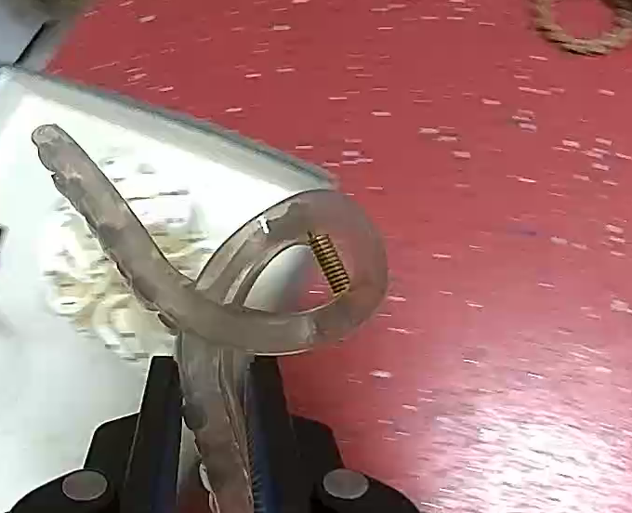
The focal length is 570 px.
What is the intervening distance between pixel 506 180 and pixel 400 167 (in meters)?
0.051

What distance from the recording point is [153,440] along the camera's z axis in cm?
8.5

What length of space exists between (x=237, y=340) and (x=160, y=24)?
25.6cm

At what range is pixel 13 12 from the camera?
36.82 inches

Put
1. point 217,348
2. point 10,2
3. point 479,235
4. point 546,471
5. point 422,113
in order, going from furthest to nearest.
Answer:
point 10,2, point 422,113, point 479,235, point 546,471, point 217,348

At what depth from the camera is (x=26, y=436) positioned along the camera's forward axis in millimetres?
247

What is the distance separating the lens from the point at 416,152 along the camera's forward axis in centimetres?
26.6

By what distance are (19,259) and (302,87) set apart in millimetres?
176

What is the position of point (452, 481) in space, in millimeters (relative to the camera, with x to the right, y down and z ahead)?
(60, 94, 223)

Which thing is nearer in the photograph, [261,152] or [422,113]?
[261,152]

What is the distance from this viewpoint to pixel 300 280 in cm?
24.5

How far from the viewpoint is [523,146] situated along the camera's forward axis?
25.9cm

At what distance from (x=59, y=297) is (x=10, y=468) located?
102 millimetres

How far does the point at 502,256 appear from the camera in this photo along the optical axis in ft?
0.811

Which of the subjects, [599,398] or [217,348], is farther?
[599,398]

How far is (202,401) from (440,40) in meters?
0.234

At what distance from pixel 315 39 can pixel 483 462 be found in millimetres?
224

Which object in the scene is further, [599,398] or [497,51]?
[497,51]

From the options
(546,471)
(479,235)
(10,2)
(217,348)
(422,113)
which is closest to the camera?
(217,348)

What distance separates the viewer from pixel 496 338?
0.238 m

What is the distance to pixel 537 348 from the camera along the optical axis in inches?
9.20

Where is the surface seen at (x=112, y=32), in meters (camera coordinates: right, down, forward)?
(-0.121, -0.139, 0.315)

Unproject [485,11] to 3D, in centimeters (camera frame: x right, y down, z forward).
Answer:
(9.7, -13.0, 28.3)
